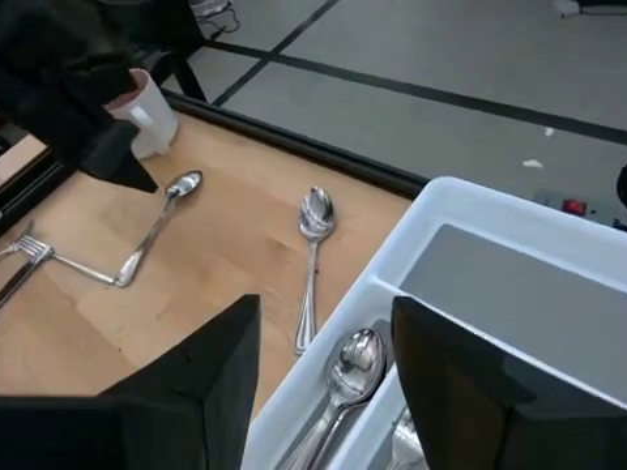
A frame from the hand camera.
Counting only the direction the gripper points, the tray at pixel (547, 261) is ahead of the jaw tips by two hundred thirty-seven millimetres.
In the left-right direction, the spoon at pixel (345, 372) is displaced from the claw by thirty-three millimetres to the right.
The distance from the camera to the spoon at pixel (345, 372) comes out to three hundred twenty-eight millimetres.
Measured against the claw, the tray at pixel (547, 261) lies right.
